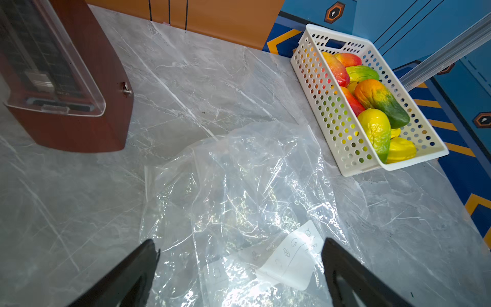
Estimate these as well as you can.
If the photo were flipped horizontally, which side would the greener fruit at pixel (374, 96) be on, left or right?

left

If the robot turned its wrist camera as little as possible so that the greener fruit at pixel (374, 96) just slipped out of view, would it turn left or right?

left

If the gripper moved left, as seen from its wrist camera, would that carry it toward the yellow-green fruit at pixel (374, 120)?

no

